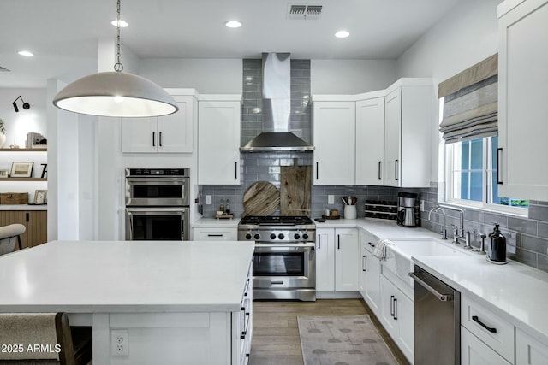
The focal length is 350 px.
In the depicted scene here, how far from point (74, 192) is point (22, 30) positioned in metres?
3.12

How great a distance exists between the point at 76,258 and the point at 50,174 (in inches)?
165

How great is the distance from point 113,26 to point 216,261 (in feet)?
9.21

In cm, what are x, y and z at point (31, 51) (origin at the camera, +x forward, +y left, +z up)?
(442, 302, 163)

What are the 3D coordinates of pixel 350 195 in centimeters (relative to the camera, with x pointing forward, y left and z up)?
(466, -101, -17)

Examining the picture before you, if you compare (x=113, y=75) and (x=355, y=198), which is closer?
(x=113, y=75)

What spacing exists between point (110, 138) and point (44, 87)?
140 inches

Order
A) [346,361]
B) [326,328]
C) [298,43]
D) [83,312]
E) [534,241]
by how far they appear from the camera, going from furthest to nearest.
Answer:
[298,43] → [326,328] → [346,361] → [534,241] → [83,312]

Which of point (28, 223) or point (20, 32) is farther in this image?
point (28, 223)

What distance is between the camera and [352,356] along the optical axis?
283cm

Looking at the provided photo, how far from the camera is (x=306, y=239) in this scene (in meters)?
4.05

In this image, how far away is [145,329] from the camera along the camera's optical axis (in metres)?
1.50

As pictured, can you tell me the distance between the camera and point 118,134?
4.00 metres

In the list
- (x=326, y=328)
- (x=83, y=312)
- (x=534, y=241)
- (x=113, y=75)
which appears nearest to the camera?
(x=83, y=312)

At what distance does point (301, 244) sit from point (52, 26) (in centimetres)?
346

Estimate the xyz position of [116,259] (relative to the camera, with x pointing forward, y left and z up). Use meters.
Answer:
(2.21, 0.98, -0.48)

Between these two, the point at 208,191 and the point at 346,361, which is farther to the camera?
the point at 208,191

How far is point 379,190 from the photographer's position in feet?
15.2

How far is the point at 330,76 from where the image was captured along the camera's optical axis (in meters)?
4.63

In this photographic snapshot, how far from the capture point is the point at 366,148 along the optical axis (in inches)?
163

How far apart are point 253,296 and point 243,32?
2.89m

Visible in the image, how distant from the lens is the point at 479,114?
8.48 ft

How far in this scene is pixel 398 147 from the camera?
358 cm
